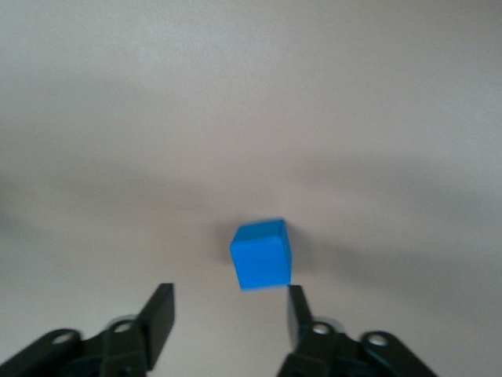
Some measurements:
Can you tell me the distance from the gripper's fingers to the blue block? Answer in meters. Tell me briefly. 0.087 metres from the fingertips.
